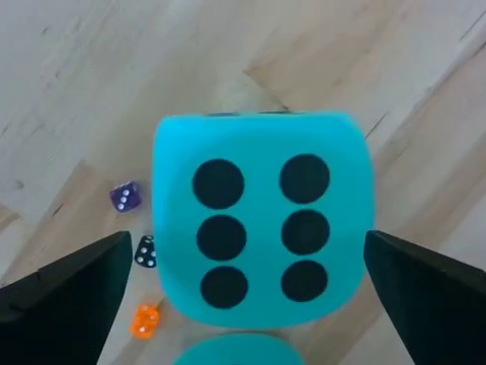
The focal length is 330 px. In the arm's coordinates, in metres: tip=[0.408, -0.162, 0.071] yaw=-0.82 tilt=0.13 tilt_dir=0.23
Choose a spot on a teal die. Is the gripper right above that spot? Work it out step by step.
Teal die: pixel (263, 175)
Spot straight below the gripper: (249, 239)
Gap right in the image ≈ 0.004 m
Gap up in the image ≈ 0.022 m
Image right, in the arm's axes = (cos(yaw), sin(yaw)) = (cos(-0.82), sin(-0.82)) = (0.682, -0.731)
Image up, in the arm's axes = (-sin(yaw), cos(yaw)) = (0.731, 0.682)
Move = gap right × image right + gap up × image up = 0.004 × (0.682, -0.731) + 0.022 × (0.731, 0.682) = (0.019, 0.012) m
New position = tip + move = (0.408, -0.162) + (0.019, 0.012) = (0.427, -0.150) m
Length of the move = √(0.019² + 0.012²) = 0.022 m
Lined up (within 0.02 m)? 0.022 ≥ 0.02, so no
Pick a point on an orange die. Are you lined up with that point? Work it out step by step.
Orange die: pixel (147, 315)
Spot straight below the gripper: (249, 239)
Gap right in the image ≈ -0.050 m
Gap up in the image ≈ -0.079 m
Image right, in the arm's axes = (cos(yaw), sin(yaw)) = (cos(-0.82), sin(-0.82)) = (0.682, -0.731)
Image up, in the arm's axes = (-sin(yaw), cos(yaw)) = (0.731, 0.682)
Move = gap right × image right + gap up × image up = -0.050 × (0.682, -0.731) + (-0.079) × (0.731, 0.682) = (-0.092, -0.017) m
New position = tip + move = (0.408, -0.162) + (-0.092, -0.017) = (0.316, -0.179) m
Length of the move = √((-0.092)² + (-0.017)²) = 0.094 m
Lined up (within 0.02 m)? 0.094 ≥ 0.02, so no
